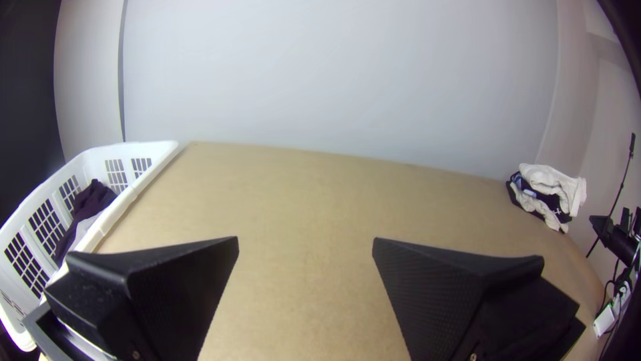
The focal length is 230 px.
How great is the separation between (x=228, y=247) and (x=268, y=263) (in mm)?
175

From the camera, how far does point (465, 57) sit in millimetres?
516

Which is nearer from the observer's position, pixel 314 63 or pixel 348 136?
pixel 314 63

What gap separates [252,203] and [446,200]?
41.0cm

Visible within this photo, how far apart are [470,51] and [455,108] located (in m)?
0.21

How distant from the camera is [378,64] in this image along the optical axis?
0.56m

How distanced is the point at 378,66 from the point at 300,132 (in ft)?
0.99

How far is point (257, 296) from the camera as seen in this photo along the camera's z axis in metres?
0.22

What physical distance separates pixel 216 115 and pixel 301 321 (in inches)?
24.62

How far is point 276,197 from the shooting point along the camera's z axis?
38.1 centimetres

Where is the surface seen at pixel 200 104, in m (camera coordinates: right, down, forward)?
(-0.319, -0.247, 0.627)

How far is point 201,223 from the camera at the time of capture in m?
0.30

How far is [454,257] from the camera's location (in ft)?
0.20

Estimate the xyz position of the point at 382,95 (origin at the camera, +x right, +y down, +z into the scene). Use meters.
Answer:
(0.227, -0.260, 0.605)

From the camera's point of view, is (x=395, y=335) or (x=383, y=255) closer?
(x=383, y=255)

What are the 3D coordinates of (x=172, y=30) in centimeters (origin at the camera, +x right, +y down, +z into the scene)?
(-40.6, -47.5, 50.3)

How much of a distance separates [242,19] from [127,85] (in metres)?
0.47

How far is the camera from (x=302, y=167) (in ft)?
1.60

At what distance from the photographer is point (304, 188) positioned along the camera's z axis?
416mm

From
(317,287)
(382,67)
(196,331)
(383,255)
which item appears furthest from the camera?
(382,67)

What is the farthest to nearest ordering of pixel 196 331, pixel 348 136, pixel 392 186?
pixel 348 136 → pixel 392 186 → pixel 196 331

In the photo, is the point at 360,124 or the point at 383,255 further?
the point at 360,124

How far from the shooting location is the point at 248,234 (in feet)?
0.97
